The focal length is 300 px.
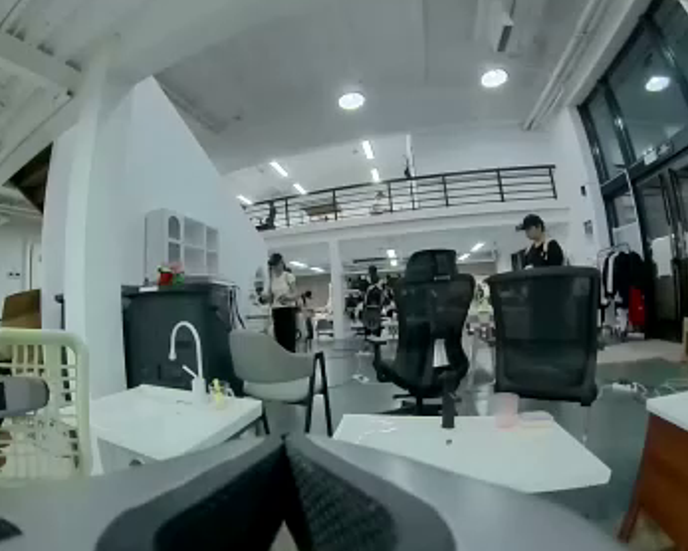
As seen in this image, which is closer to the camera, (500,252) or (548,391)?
(548,391)

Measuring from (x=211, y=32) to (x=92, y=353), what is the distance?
1843 mm

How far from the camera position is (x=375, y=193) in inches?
276.09

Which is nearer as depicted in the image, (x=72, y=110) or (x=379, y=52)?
(x=72, y=110)

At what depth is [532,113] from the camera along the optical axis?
575.6cm

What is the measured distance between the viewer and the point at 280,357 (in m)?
1.341

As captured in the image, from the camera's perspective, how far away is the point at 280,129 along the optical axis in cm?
700.5

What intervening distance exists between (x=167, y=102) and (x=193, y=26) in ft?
7.691

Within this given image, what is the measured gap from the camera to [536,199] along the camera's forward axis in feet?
19.737

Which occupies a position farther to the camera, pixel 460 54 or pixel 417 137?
pixel 417 137

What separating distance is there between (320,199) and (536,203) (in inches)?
193.92

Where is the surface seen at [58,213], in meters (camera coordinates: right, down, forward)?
(-2.244, -0.545, 1.706)

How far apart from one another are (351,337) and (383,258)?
6.681 ft

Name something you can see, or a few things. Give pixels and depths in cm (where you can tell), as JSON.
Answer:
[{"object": "pink cup", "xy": [506, 405], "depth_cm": 85.7}, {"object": "pale slatted soap dish", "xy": [36, 448]}, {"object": "black faucet", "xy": [447, 393], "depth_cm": 89.8}, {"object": "curved faucet", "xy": [197, 383], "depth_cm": 107.6}]

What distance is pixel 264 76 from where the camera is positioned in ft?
17.939

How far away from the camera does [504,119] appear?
6.527 m

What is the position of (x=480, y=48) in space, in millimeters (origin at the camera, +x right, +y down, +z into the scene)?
(2737, -4256, 4855)

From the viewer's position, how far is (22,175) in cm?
203.9
